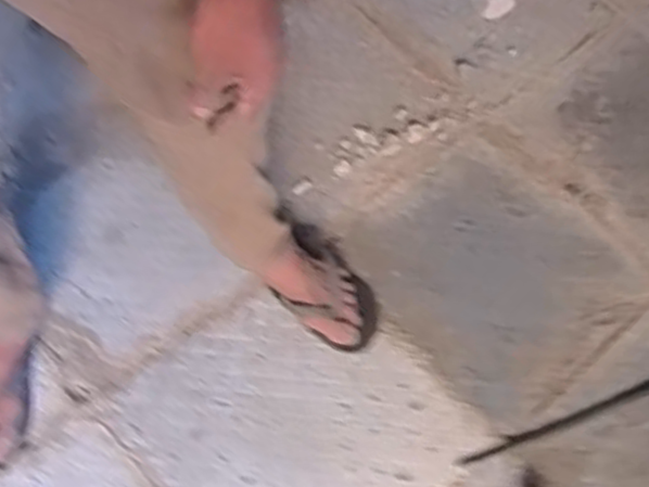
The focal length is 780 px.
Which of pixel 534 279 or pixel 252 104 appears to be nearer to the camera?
pixel 252 104

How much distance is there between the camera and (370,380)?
3.514ft

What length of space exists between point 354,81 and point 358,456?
62.8 cm

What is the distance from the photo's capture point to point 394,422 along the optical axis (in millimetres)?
1045

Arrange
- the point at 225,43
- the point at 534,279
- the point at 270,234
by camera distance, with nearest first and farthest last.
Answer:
the point at 225,43 < the point at 270,234 < the point at 534,279

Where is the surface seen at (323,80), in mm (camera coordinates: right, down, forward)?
(-3, -265, 1315)

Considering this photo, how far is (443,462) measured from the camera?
102.3 centimetres

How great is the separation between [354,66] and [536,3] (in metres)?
0.376

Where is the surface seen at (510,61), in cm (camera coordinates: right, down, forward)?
(31.3, -30.7, 139.7)

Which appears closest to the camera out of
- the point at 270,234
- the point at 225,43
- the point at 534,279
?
the point at 225,43

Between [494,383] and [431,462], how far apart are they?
0.493ft

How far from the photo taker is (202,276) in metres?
1.104

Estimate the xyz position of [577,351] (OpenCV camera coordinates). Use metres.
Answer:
(0.356, 0.155, 1.137)

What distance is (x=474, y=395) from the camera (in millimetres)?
1080

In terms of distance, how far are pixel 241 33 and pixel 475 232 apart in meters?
0.716

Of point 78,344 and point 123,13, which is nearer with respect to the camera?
point 123,13

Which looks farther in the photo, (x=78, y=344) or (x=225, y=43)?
(x=78, y=344)

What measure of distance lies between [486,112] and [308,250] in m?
0.432

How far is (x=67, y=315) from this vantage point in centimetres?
104.8

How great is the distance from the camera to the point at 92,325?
1.048 m

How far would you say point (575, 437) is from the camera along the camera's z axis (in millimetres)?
1068

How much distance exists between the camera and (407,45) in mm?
1394

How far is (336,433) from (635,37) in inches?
36.21
